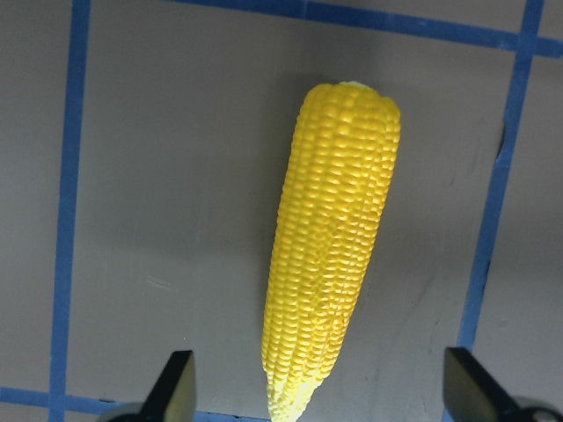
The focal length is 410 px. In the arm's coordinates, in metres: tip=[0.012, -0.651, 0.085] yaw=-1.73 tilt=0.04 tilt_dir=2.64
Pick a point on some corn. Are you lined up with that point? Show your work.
Corn: at (345, 144)
Going straight down, the gripper lands at: (310, 322)
Gap right in the picture: about 0.015 m
Gap up in the picture: about 0.084 m
Picture right, in the arm's axes = (cos(yaw), sin(yaw)) = (cos(-1.73), sin(-1.73)) = (-0.159, -0.987)
Picture up, in the arm's axes = (-sin(yaw), cos(yaw)) = (0.987, -0.159)
Move = gap right * picture right + gap up * picture up = 0.015 * (-0.159, -0.987) + 0.084 * (0.987, -0.159) = (0.081, -0.028) m
Goal = tip + move = (0.012, -0.651) + (0.081, -0.028) = (0.093, -0.679) m
Length of the move = sqrt(0.081^2 + (-0.028)^2) = 0.086 m
Lined up (within 0.02 m)? 0.086 >= 0.02, so no
